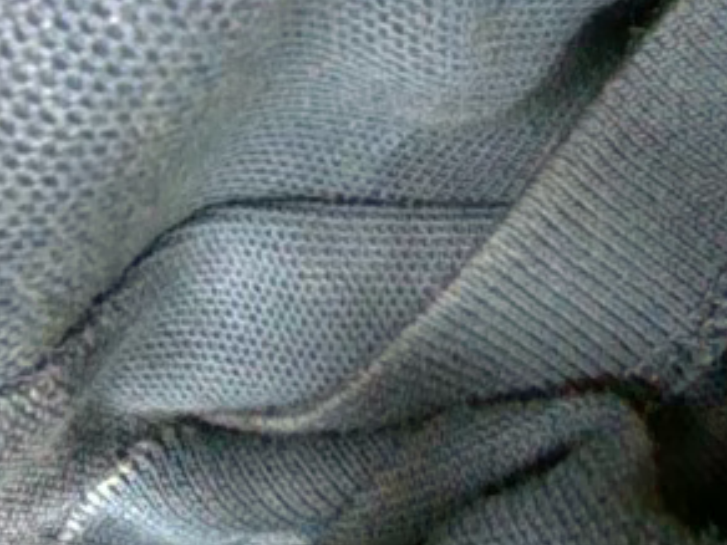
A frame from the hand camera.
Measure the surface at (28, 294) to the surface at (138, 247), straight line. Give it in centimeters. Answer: 1 centimeter or so.
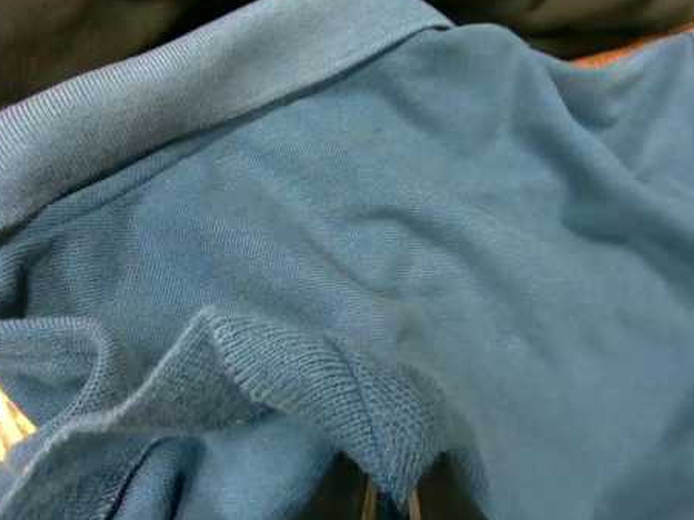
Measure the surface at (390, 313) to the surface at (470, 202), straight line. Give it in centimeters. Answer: 6 centimeters or so.
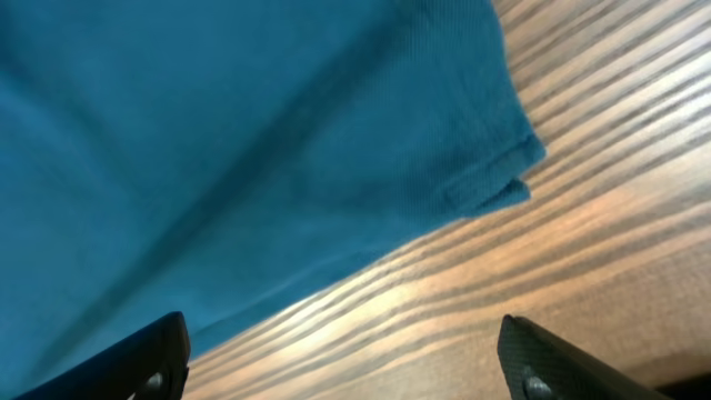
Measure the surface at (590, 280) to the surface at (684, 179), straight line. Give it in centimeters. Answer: 5 centimeters or so.
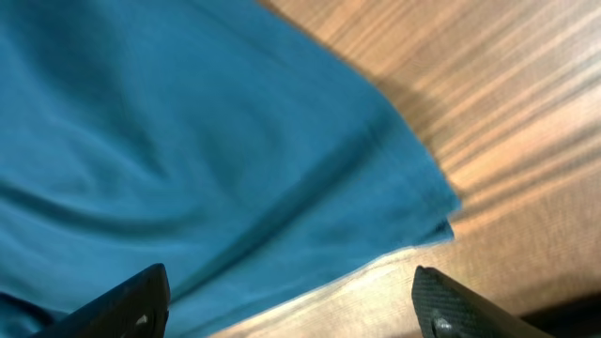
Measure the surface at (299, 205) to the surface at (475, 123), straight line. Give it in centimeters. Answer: 12 centimeters or so.
